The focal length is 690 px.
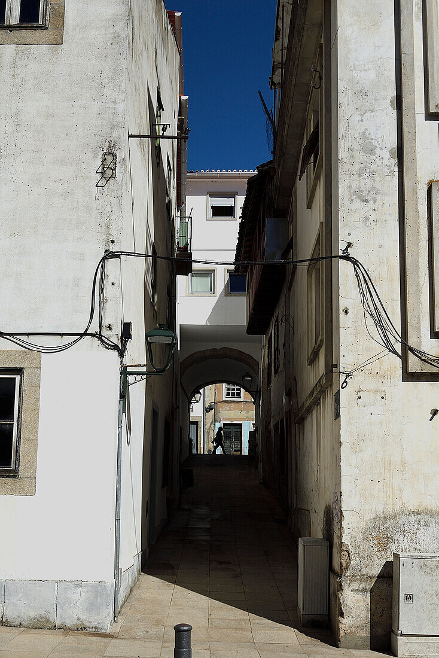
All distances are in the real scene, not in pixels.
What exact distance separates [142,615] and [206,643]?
1.11m

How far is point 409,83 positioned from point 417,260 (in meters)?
2.03

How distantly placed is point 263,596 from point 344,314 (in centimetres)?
381

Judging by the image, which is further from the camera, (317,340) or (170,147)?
(170,147)

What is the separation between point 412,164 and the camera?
7.61m

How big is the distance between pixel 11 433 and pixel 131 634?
8.18 ft

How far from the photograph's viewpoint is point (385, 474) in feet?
23.5

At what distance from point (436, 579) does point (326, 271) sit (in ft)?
11.9

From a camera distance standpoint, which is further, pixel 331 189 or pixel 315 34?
pixel 315 34

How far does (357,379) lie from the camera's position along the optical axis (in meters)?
7.32

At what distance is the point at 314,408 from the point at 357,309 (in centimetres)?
294

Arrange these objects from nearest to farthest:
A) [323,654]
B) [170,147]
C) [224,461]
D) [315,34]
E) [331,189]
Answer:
[323,654] → [331,189] → [315,34] → [170,147] → [224,461]

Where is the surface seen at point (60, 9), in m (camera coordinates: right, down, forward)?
(-1.96, -3.94, 8.54)

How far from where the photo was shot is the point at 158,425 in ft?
42.1

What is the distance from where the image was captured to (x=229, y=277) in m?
26.8

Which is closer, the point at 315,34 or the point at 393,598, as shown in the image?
the point at 393,598

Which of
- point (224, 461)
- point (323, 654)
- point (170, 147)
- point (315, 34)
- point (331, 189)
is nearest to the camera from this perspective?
point (323, 654)

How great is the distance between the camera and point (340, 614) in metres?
6.96

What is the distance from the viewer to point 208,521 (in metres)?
14.7

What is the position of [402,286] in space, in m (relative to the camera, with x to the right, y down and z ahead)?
(1.99, -0.46, 7.52)

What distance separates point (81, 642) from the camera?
6816mm

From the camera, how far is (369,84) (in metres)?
7.87

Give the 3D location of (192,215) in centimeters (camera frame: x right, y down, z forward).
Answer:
(-111, -463, 2809)
